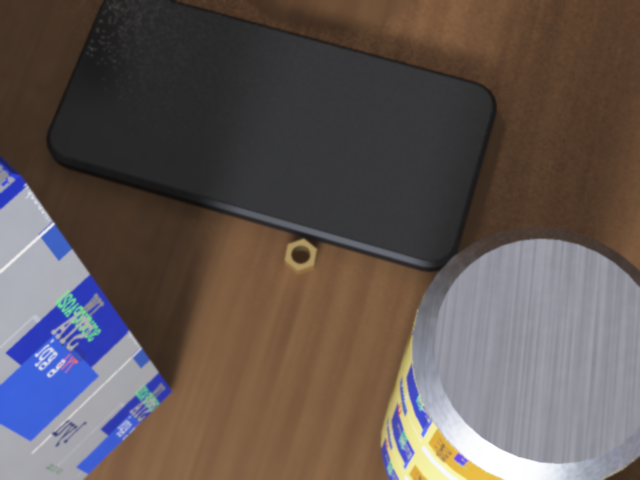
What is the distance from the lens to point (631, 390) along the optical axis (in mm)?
211

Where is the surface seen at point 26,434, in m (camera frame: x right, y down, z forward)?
(-0.071, 0.047, 0.265)

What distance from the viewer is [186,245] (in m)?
0.362

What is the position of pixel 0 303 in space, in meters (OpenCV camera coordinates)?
(-0.059, 0.012, 0.201)

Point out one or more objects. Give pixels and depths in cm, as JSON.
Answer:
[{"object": "nut", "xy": [296, 248], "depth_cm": 35.8}]

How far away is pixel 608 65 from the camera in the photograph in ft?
1.255

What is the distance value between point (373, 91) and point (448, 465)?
171mm

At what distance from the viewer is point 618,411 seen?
20.9 cm

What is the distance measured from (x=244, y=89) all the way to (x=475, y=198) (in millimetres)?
86

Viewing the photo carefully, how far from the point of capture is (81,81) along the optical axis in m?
0.372

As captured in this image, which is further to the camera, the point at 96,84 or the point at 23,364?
the point at 96,84

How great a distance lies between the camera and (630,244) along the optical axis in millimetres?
361

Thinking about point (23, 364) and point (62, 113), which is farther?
point (62, 113)

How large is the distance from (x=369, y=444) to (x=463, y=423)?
0.135m

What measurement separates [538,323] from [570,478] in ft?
0.099

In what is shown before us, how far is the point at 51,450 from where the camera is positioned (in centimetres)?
29.0

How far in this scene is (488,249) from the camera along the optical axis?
0.724ft

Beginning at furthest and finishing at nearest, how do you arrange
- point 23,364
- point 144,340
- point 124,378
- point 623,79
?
point 623,79, point 144,340, point 124,378, point 23,364
